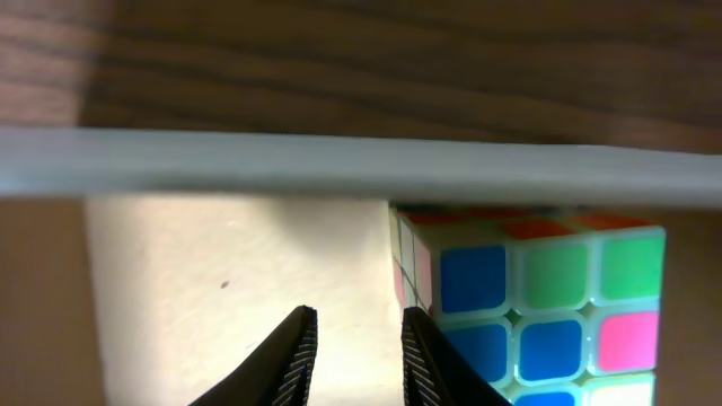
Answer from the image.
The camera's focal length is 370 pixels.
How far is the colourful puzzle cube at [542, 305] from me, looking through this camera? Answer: Around 8.6 cm.
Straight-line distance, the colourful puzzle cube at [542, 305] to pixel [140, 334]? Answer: Around 14.2 cm.
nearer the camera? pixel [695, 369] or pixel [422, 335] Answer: Pixel [422, 335].
